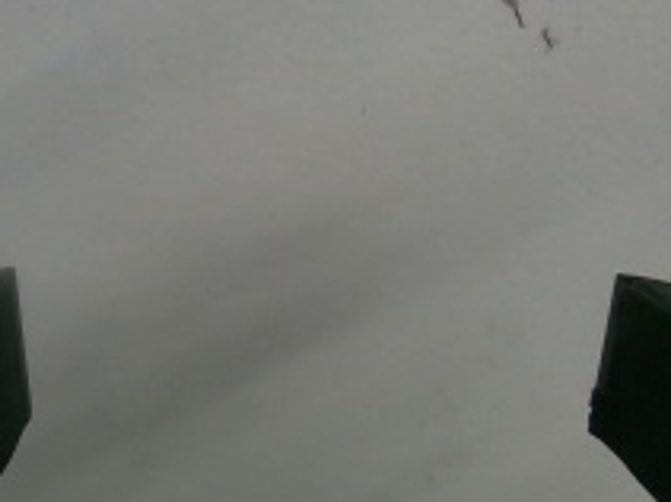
Operator: Could you tell me how far apart the surface at [567, 11] and the surface at [77, 46] really are? Give it in meters. Answer in JSON.
Robot: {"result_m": 0.107}
Operator: I'd like the distance from the camera to the surface at [313, 106]. Give it in meters. Answer in JSON.
Robot: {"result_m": 0.150}
Operator: depth from camera for the surface at [535, 284]
Give it in meters. Answer in JSON.
Robot: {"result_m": 0.164}
Operator: What is the depth value of the surface at [284, 230]? Give it in meters. Answer in JSON.
Robot: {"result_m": 0.150}
Operator: Tell me if the surface at [551, 208] is farther away than the surface at [77, 46]. Answer in JSON.
Robot: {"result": true}
Operator: Report the depth value at the surface at [523, 160]. Give it in meters. Answer in JSON.
Robot: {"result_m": 0.161}
Operator: Find the distance between the surface at [313, 106] and the surface at [551, 208]. Give it in meters. Answer in JSON.
Robot: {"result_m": 0.059}
